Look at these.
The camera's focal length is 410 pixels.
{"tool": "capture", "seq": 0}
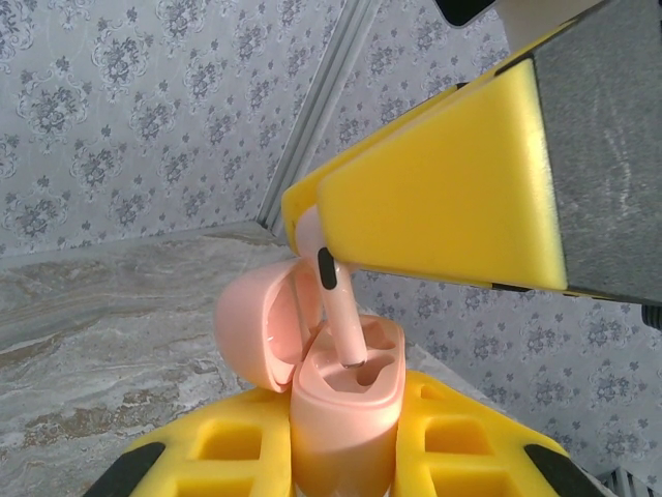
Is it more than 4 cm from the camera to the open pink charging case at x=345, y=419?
Yes.
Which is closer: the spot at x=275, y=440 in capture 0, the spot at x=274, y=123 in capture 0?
The spot at x=275, y=440 in capture 0.
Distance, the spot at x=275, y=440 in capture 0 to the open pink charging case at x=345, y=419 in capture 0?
1.2 cm.
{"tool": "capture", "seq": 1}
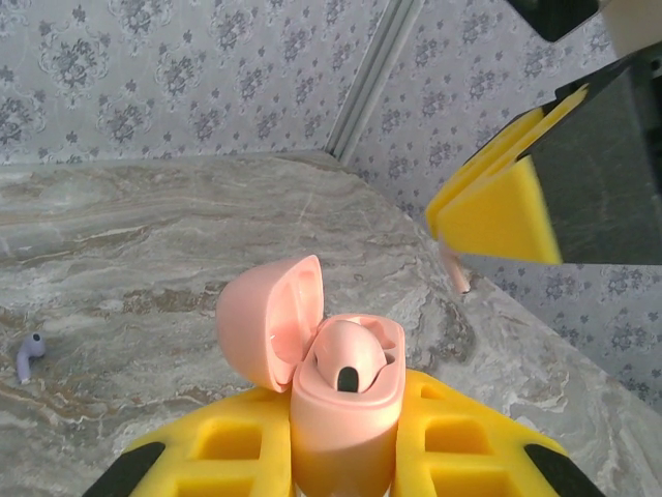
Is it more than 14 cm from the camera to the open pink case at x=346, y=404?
No.
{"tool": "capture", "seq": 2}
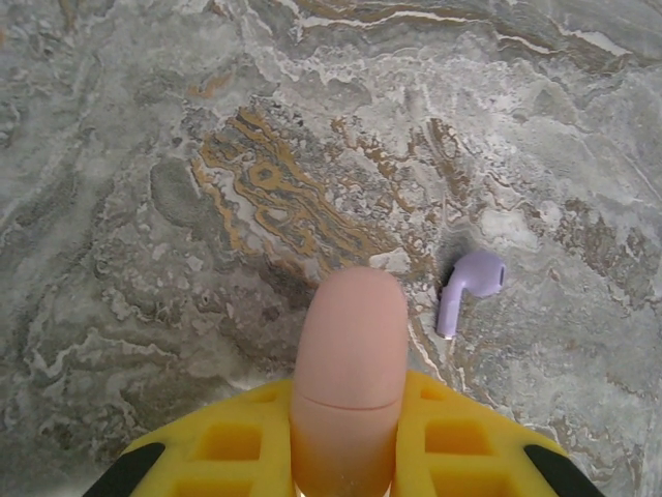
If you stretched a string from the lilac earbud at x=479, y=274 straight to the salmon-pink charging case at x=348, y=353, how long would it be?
8.2 cm.
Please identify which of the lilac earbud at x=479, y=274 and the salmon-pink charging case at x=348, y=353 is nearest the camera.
The salmon-pink charging case.
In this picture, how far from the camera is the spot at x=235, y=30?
9.7 cm.
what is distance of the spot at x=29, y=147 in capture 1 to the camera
42.3 cm.
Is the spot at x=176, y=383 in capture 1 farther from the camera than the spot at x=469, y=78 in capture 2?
Yes.
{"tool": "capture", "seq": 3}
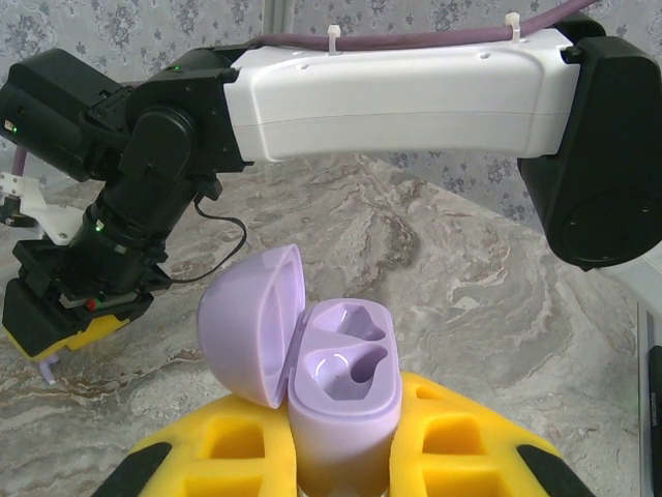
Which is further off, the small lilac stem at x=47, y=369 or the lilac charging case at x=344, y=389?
The small lilac stem.
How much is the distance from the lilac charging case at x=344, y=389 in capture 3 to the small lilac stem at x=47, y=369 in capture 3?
36.8 cm.
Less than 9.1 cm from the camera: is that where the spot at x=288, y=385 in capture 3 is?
Yes.
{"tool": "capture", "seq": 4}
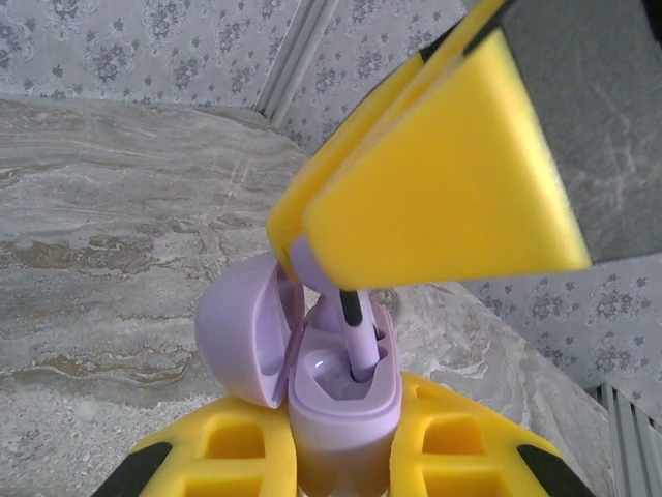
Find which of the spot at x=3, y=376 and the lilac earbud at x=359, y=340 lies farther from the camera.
The spot at x=3, y=376.
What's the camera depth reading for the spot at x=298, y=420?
6.6 cm.
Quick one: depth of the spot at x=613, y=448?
47.9 cm.
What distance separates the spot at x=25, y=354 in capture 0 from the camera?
35.1 cm.
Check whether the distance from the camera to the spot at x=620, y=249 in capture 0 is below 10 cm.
Yes.
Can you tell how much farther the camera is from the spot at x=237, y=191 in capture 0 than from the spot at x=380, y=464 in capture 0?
66.6 cm.
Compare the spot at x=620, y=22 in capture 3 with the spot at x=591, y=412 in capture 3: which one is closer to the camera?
The spot at x=591, y=412 in capture 3.
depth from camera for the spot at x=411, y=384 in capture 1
8.2 cm.
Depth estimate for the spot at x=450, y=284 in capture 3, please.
51.4 cm.
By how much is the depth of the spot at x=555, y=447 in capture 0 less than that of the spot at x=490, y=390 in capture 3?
34.6 cm.
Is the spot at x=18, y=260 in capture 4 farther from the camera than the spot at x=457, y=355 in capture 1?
No.
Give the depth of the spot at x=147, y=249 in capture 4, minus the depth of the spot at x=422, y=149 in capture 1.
-39.3 cm.
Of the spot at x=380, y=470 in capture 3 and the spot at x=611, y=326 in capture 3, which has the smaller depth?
The spot at x=380, y=470 in capture 3.
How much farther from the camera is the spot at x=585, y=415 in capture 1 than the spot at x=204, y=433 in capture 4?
39.9 cm.
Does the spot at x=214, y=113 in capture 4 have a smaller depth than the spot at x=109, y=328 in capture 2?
No.
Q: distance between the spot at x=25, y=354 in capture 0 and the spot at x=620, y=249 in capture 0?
43.8 cm.
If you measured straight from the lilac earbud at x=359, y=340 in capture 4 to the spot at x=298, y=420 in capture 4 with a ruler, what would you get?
1.8 cm.
